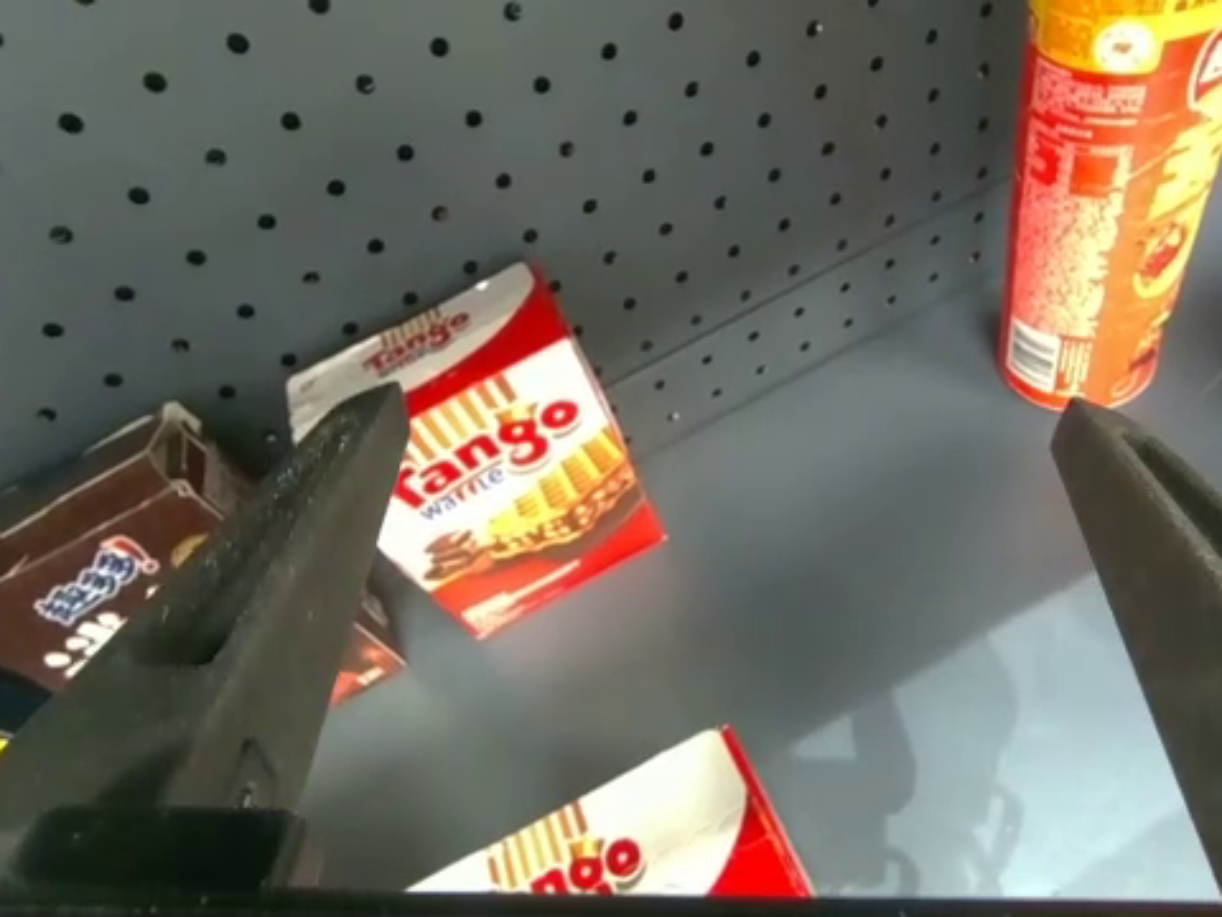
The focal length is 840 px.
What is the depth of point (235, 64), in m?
0.234
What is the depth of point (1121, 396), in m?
0.365
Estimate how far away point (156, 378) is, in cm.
28.6
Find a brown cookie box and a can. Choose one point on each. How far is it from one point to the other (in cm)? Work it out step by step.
Brown cookie box: pixel (57, 559), depth ~ 26.0 cm
Can: pixel (1136, 62), depth ~ 24.5 cm
Offset in the image plane ~ 35.9 cm
Depth offset = 26.0 - 24.5 = 1.5 cm
Distance = sqrt(offset in the image plane**2 + depth offset**2) = sqrt(35.9**2 + 1.5**2) = 35.9 cm
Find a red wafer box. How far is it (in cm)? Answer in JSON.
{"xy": [673, 831], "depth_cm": 16.9}
